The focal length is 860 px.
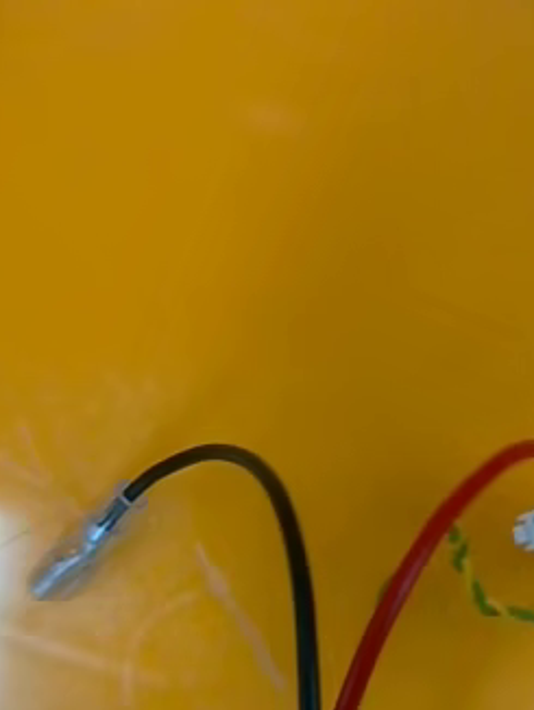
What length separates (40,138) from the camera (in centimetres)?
11.2

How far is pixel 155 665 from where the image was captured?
126mm

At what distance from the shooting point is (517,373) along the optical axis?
115 millimetres

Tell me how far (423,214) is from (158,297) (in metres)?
0.036

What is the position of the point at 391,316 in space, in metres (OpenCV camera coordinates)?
(0.017, -0.005, 0.114)

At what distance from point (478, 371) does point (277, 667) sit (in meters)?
0.053

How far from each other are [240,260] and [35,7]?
0.039 metres

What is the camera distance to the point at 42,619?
125 mm

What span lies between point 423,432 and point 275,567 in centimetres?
2.9

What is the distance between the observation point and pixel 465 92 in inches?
4.27

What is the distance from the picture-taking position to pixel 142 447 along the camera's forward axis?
119mm

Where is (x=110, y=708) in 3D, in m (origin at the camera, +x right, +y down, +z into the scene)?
(-0.024, 0.054, 0.128)

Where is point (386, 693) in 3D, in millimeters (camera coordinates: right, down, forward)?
(18, 51, 126)

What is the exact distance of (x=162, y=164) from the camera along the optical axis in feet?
0.367

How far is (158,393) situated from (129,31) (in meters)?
0.045

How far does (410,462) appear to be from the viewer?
0.118m

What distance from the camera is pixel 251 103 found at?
0.361 ft
